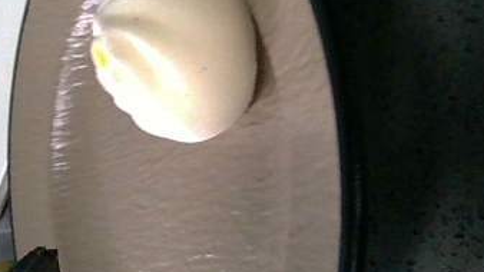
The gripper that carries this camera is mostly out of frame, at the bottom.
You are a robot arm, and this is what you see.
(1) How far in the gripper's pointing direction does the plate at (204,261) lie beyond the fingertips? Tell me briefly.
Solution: Approx. 0.077 meters.
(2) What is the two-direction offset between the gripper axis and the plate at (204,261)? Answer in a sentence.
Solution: It's 0.018 meters to the left and 0.069 meters down in the gripper's frame.
